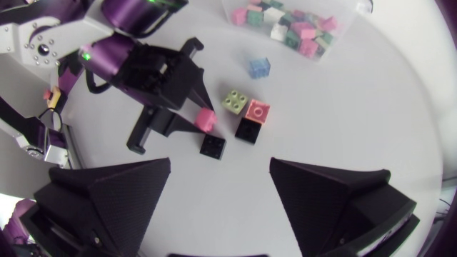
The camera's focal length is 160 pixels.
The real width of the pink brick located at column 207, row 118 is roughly 2.7cm.
